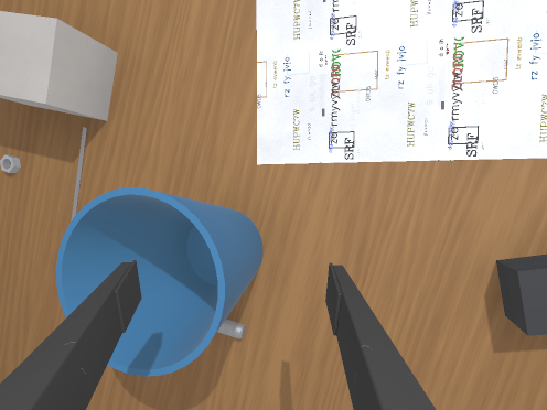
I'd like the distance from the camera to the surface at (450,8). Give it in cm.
23.1 centimetres from the camera.
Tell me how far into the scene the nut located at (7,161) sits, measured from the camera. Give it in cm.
Maybe 30.6 centimetres.
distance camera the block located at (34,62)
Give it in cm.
About 23.2 centimetres from the camera.
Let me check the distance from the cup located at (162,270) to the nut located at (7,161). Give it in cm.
About 17.7 centimetres.
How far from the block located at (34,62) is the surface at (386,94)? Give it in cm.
Roughly 21.5 centimetres in a straight line.
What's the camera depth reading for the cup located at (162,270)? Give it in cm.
The depth is 24.1 centimetres.
